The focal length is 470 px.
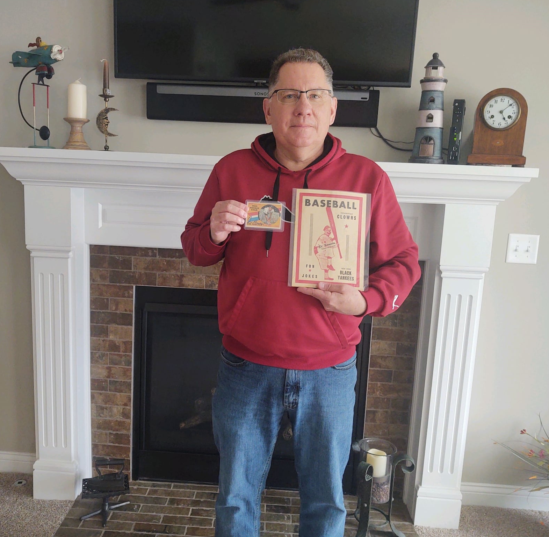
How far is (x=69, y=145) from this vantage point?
65.6 inches

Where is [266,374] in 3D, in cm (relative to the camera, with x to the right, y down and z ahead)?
(-2, 26, 114)

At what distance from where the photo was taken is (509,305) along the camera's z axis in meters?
1.82

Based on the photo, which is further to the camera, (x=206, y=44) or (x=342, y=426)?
(x=206, y=44)

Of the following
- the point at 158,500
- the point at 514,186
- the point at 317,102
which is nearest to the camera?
the point at 317,102

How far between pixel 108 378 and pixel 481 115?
171cm

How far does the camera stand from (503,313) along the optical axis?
6.00ft

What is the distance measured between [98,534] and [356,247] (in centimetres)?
140

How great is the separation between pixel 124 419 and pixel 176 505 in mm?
397

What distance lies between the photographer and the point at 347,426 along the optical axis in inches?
47.7

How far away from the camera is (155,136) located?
177 cm

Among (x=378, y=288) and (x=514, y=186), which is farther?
(x=514, y=186)

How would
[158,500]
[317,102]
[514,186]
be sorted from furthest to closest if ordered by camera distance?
[158,500] → [514,186] → [317,102]

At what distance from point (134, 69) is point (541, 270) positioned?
5.50 ft

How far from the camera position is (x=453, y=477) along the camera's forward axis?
1811 mm

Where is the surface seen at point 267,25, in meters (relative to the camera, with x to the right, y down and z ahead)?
(-0.02, -0.84, 1.63)

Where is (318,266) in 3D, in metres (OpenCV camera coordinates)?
(0.10, -0.01, 1.10)

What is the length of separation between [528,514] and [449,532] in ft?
1.25

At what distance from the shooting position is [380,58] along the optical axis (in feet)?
5.37

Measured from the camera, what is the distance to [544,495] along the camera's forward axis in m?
1.92

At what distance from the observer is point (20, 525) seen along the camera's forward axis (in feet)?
5.60

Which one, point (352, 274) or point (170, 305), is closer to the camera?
point (352, 274)

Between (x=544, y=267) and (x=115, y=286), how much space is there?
1652 mm
